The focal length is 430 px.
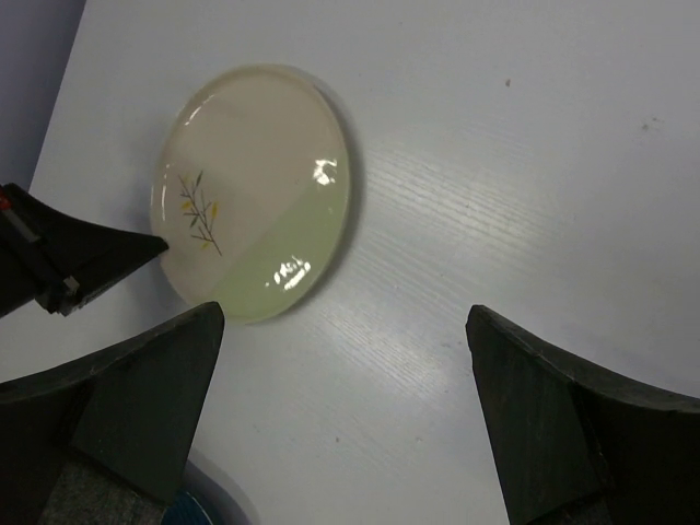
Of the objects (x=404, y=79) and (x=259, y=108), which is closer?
(x=404, y=79)

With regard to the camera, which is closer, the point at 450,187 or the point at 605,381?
the point at 605,381

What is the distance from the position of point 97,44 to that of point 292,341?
399 mm

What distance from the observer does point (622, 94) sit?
0.231m

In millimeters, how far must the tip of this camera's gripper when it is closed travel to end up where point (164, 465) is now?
69

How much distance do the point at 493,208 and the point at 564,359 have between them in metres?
0.179

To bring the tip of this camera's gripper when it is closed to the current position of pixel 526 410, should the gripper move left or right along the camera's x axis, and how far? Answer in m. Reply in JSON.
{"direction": "right", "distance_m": 0.043}

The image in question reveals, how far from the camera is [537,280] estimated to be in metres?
0.249

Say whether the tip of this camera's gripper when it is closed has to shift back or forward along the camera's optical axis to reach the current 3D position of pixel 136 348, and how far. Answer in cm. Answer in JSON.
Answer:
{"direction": "back", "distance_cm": 4.9}

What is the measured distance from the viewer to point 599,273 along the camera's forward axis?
234mm

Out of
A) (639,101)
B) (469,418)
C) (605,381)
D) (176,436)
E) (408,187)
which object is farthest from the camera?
(408,187)

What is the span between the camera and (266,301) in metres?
0.342

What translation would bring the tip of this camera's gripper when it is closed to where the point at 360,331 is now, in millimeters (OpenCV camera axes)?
(6, 32, 153)

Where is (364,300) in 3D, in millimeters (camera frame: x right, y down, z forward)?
(4, 28, 301)

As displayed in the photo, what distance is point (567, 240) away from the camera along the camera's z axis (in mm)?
242

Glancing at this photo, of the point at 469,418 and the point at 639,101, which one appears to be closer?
the point at 639,101

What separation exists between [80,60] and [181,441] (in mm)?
522

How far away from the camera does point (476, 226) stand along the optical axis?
0.266 m

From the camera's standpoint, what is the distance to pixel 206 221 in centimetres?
37.4

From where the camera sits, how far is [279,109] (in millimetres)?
340

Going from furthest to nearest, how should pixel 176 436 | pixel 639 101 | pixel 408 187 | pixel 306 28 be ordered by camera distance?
pixel 306 28, pixel 408 187, pixel 639 101, pixel 176 436

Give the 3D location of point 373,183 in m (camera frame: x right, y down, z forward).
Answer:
(0.010, -0.054, 0.300)

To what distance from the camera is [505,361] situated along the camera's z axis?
11.0 centimetres

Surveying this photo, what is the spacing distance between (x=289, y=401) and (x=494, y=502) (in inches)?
6.21

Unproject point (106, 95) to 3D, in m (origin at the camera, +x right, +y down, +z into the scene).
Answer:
(-0.266, -0.174, 0.449)

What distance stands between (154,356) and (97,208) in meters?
0.420

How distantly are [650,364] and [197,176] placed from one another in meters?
0.359
